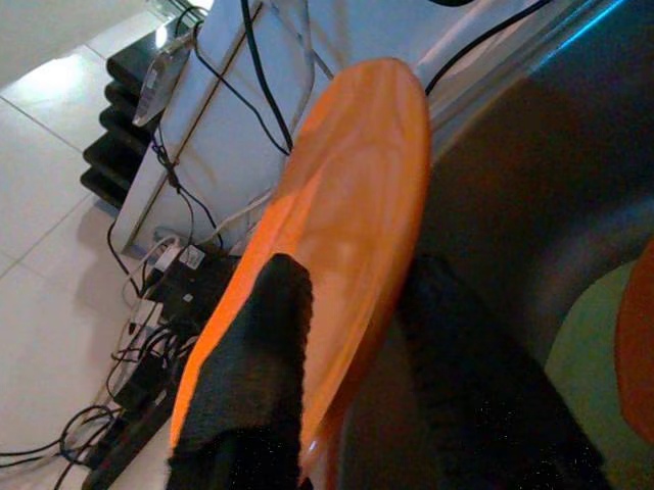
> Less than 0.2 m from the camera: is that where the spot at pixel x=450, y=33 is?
no
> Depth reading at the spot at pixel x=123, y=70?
0.580 m
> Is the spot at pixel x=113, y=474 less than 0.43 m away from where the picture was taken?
no
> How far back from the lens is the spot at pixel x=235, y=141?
0.543 m
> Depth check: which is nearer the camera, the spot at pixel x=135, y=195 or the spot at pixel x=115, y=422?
the spot at pixel x=115, y=422
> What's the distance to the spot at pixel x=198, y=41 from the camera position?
0.444 m
